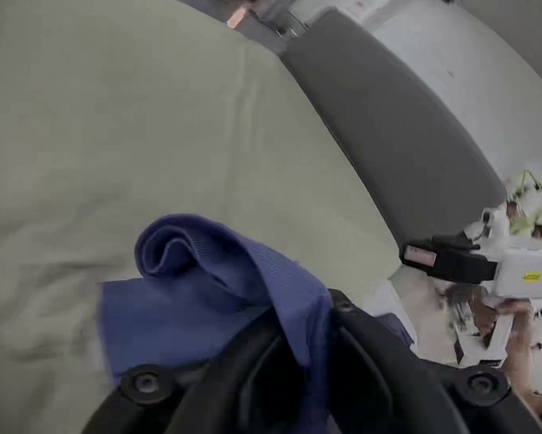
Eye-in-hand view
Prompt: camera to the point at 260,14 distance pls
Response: It's 4507 mm away.

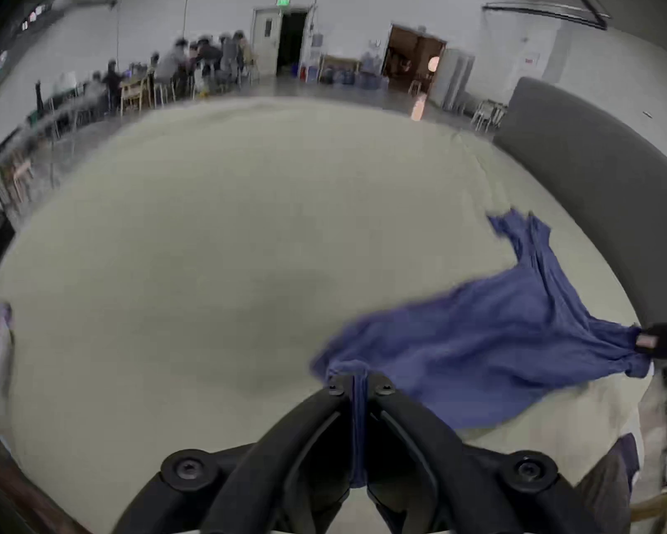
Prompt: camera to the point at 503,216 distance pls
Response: It's 463 mm away.

